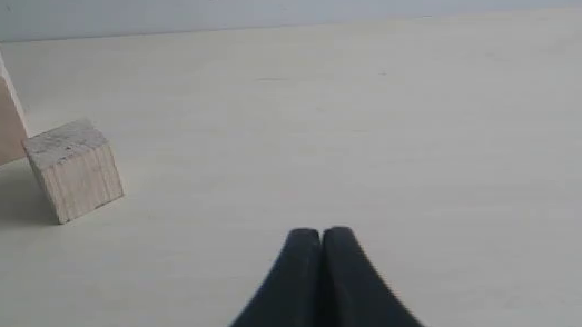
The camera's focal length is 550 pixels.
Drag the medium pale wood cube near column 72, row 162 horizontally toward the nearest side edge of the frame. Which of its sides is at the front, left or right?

left

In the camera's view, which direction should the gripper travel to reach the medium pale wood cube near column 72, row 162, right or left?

left

